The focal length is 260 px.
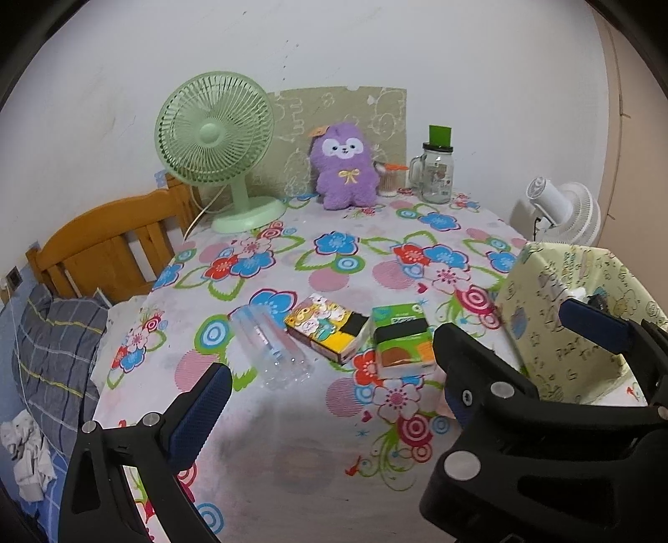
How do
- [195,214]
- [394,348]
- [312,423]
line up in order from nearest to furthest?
[312,423] < [394,348] < [195,214]

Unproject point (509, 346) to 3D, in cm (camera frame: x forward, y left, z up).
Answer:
(22.9, -18.8, -6.0)

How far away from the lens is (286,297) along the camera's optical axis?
318mm

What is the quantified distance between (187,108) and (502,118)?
0.824m

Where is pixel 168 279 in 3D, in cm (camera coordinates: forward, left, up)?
(37.2, 28.8, 2.1)

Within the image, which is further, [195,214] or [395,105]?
[195,214]

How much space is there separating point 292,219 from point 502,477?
1.731 ft

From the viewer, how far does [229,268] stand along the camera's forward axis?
0.381 metres

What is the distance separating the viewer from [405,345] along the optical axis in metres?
0.217

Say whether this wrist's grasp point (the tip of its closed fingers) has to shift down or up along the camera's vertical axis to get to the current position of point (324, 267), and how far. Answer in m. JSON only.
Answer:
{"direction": "up", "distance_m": 0.070}

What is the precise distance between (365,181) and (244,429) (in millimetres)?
500

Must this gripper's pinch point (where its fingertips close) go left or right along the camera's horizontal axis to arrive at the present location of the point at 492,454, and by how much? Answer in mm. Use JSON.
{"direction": "right", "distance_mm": 35}

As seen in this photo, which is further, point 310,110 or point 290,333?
point 310,110

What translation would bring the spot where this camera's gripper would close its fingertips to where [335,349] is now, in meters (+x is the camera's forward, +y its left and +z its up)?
(0.092, 0.001, -0.016)

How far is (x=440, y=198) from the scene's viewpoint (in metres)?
0.538

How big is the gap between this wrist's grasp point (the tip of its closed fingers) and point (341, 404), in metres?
0.095

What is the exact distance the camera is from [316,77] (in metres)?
0.453

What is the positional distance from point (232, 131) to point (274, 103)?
24.1cm

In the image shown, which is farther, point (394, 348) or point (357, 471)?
point (394, 348)

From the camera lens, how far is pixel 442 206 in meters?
0.535

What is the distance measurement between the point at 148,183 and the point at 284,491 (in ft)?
2.496

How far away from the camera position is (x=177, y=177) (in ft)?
1.220

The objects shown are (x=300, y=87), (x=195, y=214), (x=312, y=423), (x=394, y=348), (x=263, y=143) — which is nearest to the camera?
(x=312, y=423)

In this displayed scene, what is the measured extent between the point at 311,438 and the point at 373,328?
0.388 feet

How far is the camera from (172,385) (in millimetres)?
216

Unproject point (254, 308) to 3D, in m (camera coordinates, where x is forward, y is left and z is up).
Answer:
(0.271, 0.090, -0.018)

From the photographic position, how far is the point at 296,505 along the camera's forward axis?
0.446ft
